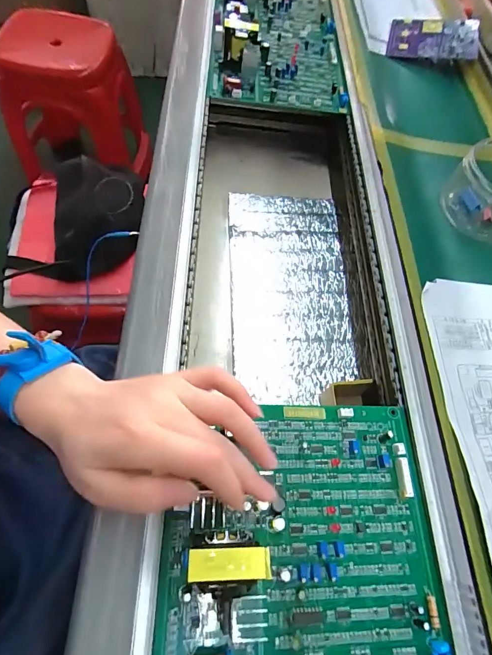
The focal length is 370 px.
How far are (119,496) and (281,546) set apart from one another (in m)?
0.130

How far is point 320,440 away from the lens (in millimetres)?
292

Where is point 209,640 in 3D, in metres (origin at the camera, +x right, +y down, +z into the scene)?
(-0.022, 0.194, 0.232)

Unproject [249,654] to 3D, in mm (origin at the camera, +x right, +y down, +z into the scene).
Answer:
(3, 201, 229)

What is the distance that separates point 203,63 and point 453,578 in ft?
2.018

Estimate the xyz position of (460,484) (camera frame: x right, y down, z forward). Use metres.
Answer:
(0.160, 0.117, 0.272)

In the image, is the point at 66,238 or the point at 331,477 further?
the point at 66,238

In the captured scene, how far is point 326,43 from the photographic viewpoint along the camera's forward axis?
559 mm

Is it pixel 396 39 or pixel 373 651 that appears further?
pixel 396 39

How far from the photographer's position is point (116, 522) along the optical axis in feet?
0.846

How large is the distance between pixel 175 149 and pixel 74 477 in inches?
13.31

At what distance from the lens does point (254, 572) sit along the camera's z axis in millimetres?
208

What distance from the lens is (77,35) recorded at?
3.585 ft

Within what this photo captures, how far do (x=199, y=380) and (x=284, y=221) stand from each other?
1.170 ft

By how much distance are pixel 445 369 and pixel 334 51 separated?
1.642 ft

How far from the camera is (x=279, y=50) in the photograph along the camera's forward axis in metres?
0.557

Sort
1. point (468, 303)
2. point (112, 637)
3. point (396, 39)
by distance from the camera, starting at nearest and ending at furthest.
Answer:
1. point (112, 637)
2. point (468, 303)
3. point (396, 39)

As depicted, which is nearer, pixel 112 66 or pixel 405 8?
pixel 405 8

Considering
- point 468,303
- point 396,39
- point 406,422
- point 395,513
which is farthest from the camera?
point 396,39

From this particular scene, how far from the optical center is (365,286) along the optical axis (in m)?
0.405

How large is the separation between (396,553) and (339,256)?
1.158ft

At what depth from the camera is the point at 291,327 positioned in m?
0.443

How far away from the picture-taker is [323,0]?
0.637 meters
